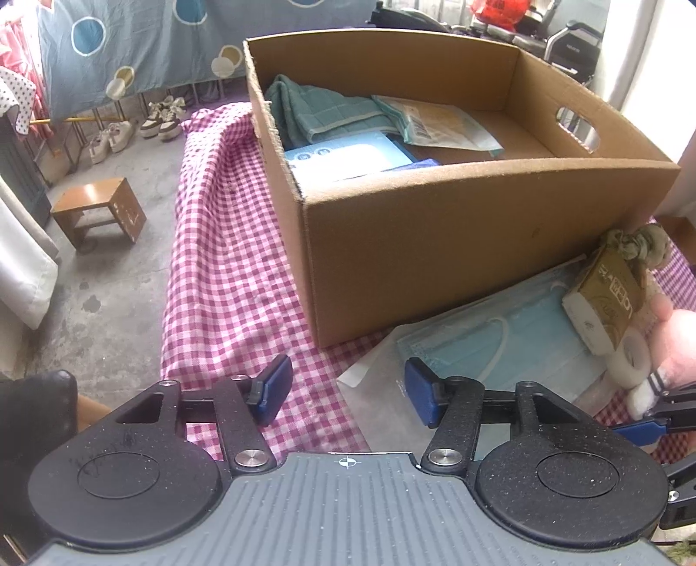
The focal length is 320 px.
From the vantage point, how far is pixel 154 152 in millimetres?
1155

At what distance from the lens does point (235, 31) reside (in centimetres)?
109.9

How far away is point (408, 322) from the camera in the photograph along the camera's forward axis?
0.204m

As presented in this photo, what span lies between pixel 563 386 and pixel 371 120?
0.301 m

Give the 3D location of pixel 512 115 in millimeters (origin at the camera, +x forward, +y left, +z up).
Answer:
(392, -242, 255)

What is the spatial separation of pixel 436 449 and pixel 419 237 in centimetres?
9.1

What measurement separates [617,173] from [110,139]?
1.773 metres

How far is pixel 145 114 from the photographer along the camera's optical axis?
1.278 metres

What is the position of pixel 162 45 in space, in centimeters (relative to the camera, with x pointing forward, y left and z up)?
(101.2, 87.1, 112.6)

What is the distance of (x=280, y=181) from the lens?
5.13 inches

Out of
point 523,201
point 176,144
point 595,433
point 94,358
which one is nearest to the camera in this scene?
point 595,433

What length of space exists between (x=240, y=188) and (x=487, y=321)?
0.236 m

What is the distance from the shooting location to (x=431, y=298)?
0.611ft

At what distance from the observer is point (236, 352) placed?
0.187 m

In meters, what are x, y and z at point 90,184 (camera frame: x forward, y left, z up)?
(0.755, 0.819, 0.324)

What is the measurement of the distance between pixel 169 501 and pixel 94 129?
79.42 inches

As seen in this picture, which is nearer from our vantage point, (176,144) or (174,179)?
(174,179)

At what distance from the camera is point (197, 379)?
172 millimetres

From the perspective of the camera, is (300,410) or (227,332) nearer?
(300,410)

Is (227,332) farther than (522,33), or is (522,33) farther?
(522,33)

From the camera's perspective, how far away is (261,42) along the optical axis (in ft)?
0.820

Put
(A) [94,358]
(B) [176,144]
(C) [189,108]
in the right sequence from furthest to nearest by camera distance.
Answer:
(C) [189,108] > (B) [176,144] > (A) [94,358]

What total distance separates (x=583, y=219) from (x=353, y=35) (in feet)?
0.945
